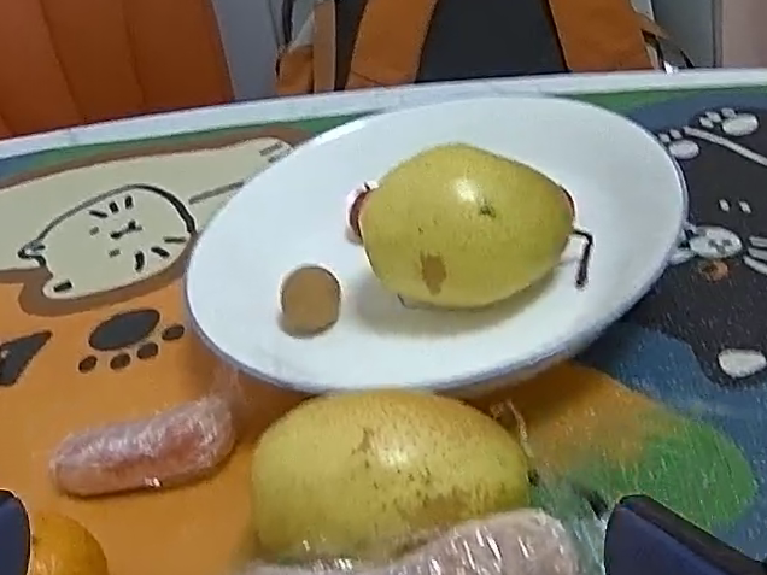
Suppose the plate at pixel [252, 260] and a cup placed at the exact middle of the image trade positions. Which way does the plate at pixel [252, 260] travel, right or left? right
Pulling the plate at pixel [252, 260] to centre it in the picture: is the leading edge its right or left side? right
